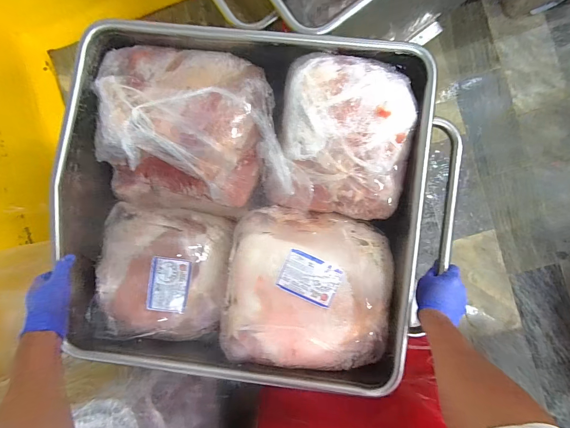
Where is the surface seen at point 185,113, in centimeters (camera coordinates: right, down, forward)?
(-18.5, -18.6, 54.3)

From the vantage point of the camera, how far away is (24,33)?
1.144m

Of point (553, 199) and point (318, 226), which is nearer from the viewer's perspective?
point (318, 226)

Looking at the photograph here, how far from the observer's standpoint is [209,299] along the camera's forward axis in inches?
24.35

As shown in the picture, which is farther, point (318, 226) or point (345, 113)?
point (318, 226)

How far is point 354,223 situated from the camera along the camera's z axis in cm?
60.2

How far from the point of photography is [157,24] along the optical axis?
1.779ft

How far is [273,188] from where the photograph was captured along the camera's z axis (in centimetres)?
58.3

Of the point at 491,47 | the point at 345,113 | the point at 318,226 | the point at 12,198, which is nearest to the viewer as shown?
the point at 345,113

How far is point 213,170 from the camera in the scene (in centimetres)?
57.6

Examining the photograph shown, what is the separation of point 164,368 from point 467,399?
20.53 inches

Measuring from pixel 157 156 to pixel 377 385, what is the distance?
0.607 metres

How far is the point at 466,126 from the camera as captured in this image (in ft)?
3.739

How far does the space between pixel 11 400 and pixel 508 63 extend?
5.397 ft

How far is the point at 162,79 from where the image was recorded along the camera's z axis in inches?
22.18

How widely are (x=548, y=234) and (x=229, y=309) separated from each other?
1.285 m

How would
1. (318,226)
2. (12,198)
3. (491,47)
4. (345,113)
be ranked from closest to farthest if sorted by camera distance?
(345,113), (318,226), (12,198), (491,47)

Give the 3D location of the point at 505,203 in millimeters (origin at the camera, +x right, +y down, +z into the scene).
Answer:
(869, -41, 1149)

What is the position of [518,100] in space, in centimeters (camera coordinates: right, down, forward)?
(90.9, -44.3, 113.6)

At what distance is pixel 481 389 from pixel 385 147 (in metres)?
0.391

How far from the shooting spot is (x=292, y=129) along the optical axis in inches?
21.43

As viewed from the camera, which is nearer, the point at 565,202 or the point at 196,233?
the point at 196,233

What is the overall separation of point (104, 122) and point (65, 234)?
9.10 inches
